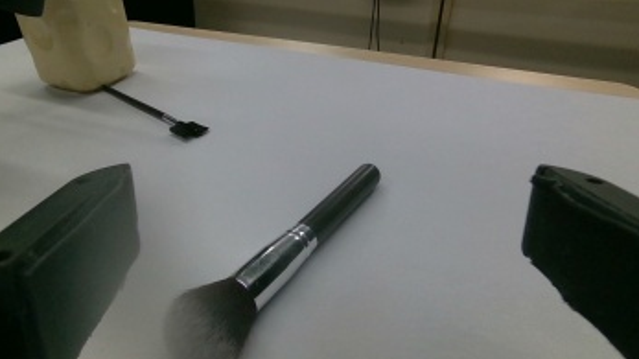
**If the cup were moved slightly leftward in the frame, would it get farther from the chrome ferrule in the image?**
yes

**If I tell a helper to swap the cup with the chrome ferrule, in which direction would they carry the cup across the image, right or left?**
right

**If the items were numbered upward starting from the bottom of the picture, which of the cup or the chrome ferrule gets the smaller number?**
the chrome ferrule

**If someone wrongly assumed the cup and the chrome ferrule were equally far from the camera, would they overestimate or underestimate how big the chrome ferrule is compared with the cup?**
overestimate

